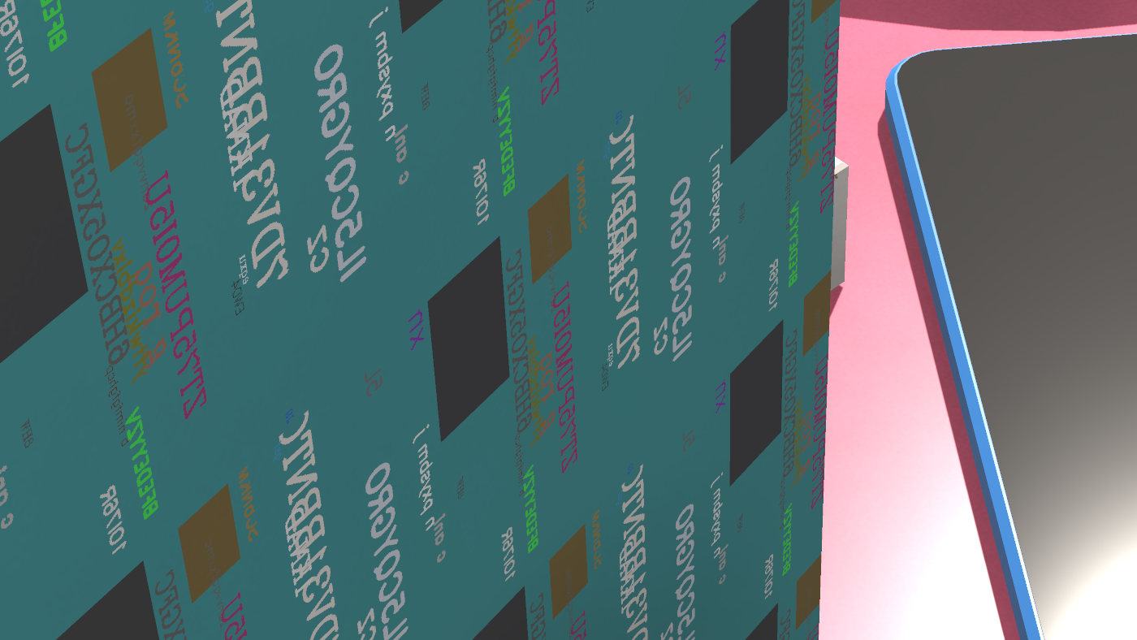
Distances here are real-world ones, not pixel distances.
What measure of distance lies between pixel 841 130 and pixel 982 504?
0.094 meters

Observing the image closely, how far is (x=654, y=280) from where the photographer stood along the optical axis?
12.66 inches

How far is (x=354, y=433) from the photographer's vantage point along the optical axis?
0.281m

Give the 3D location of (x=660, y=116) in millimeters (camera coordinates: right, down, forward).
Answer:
(10, -21, 307)

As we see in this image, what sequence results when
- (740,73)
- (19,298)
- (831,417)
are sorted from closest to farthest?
(19,298)
(740,73)
(831,417)

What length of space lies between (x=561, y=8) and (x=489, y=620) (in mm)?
75

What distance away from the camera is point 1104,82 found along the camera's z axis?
52.2cm

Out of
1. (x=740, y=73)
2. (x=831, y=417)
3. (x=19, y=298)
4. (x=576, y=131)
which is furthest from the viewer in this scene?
(x=831, y=417)

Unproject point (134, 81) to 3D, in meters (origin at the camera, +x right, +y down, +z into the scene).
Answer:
(-0.034, -0.019, 0.231)

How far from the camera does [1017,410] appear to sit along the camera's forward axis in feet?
1.520

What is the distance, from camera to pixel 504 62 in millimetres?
277

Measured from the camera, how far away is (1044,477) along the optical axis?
1.484 feet

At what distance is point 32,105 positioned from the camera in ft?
0.729

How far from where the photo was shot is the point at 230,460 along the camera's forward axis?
26.5 centimetres

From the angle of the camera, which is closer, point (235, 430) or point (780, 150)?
point (235, 430)

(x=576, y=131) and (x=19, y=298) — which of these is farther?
(x=576, y=131)

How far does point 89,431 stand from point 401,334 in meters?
0.044

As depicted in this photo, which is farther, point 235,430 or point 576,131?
point 576,131

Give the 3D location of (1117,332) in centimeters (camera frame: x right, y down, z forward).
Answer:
(8.9, 0.2, 47.5)

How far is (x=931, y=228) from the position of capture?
1.627 feet

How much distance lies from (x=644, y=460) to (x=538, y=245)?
4.9 centimetres

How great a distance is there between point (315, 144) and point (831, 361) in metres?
0.239

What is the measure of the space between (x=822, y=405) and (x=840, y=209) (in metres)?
0.113
